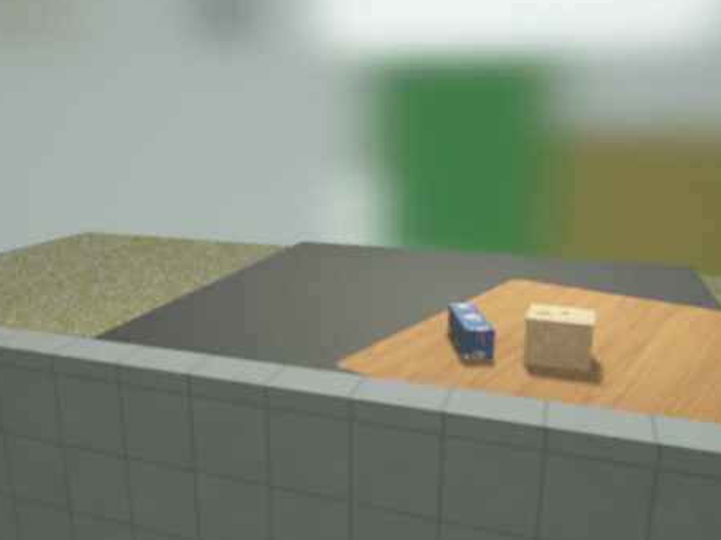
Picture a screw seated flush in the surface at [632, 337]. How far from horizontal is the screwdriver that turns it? Roughly 90°
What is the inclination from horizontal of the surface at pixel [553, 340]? Roughly 90°
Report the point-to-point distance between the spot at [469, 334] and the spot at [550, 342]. Roughly 8.8 cm
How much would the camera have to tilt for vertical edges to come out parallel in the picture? Roughly 13°
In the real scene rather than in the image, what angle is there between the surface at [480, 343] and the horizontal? Roughly 90°
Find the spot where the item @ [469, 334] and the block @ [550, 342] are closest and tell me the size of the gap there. Roughly 3.2 cm
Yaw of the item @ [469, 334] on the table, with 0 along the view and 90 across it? Roughly 3°
